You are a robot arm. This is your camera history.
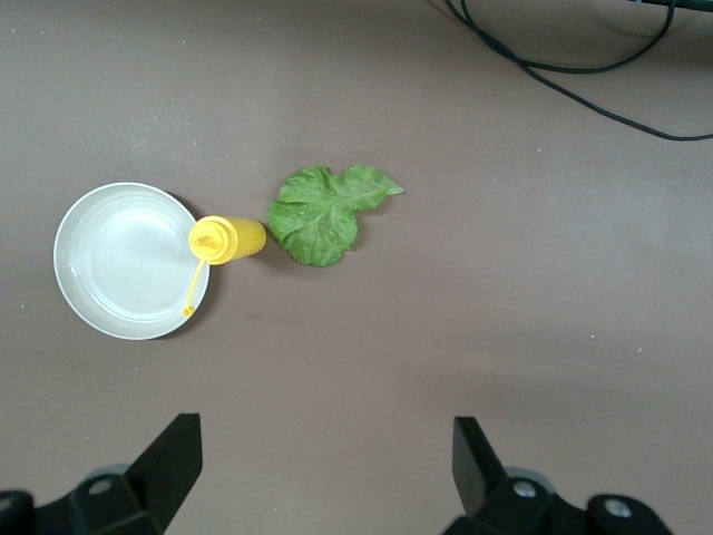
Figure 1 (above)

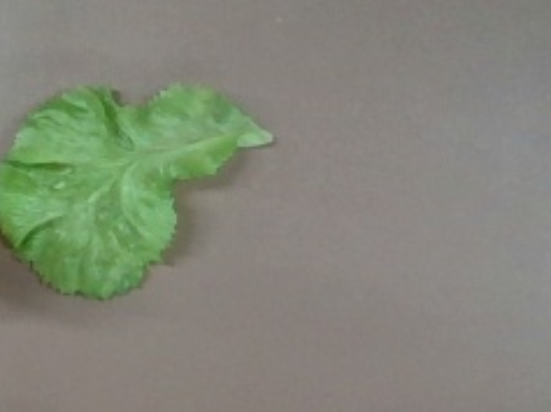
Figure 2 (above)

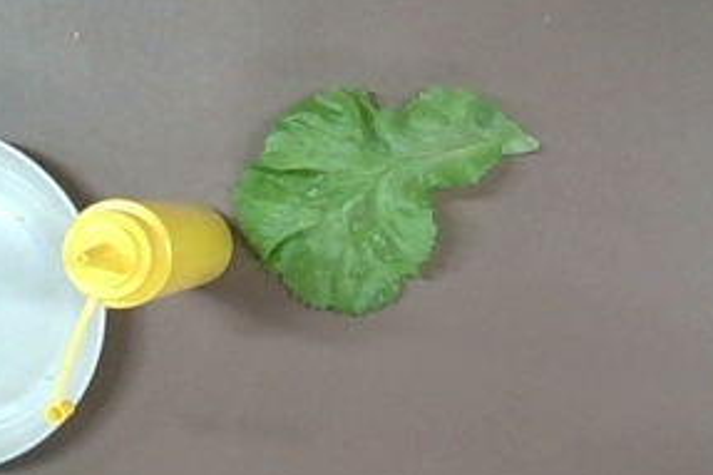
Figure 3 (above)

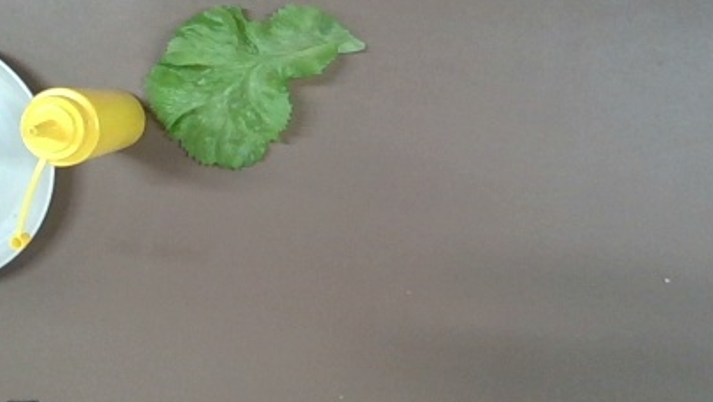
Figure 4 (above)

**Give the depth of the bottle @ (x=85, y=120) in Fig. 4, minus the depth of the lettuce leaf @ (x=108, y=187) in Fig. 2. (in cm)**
-12.7 centimeters

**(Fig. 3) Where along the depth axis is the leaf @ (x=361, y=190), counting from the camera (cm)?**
about 54.0 centimeters

